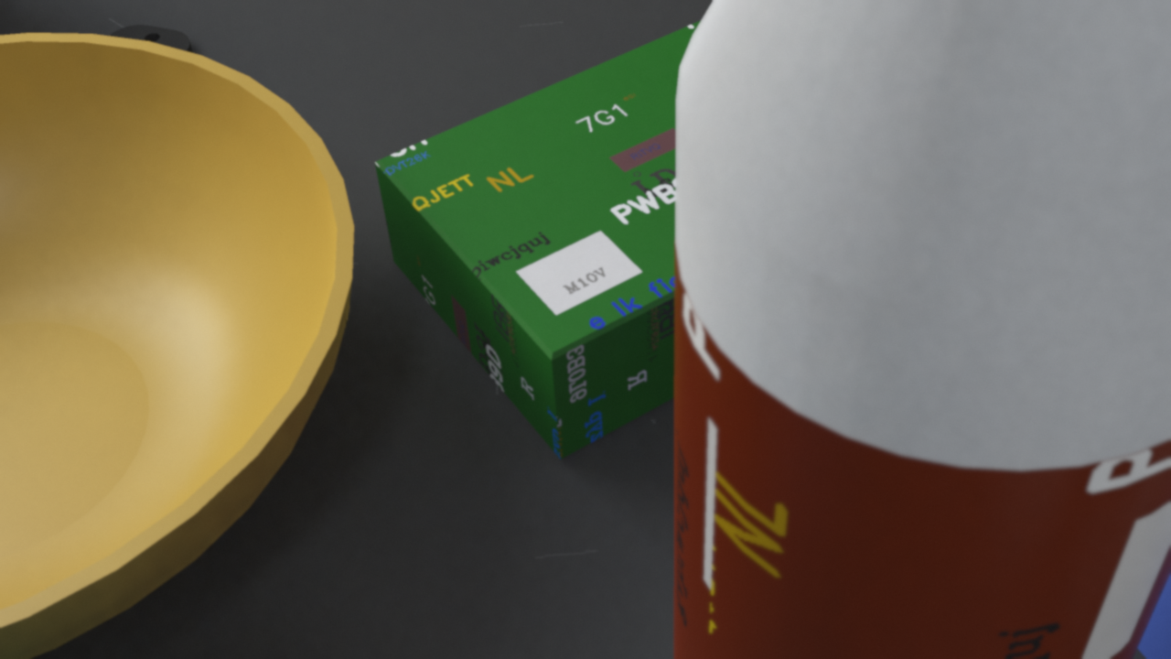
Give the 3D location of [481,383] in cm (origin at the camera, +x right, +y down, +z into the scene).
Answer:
(-2.1, 1.1, 28.6)

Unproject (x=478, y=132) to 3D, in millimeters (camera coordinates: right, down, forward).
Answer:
(-22, -40, 294)

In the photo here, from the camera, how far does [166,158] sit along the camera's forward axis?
0.30 meters

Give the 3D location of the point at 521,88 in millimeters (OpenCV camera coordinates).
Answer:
(-16, -59, 352)

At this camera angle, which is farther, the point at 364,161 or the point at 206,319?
the point at 364,161

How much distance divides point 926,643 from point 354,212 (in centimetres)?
20.3

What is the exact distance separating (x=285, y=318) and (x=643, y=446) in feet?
0.24

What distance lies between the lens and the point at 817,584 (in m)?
0.15

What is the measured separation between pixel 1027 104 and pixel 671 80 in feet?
0.65

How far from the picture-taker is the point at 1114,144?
109 mm

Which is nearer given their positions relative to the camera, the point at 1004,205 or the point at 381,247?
the point at 1004,205

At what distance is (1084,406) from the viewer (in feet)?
0.40

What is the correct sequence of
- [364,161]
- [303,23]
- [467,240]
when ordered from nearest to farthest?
[467,240] → [364,161] → [303,23]

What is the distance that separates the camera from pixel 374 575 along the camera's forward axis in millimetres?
256

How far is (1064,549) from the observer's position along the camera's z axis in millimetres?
138

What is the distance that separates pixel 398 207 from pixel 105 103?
69 millimetres

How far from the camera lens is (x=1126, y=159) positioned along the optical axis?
0.11 metres

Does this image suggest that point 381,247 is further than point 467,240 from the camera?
Yes

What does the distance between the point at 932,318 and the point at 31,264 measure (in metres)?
0.24

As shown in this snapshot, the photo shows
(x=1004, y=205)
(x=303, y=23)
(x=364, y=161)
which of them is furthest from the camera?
(x=303, y=23)

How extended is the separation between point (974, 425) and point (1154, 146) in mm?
28

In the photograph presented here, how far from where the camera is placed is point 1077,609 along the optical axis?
0.15 metres

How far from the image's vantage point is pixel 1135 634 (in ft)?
0.54
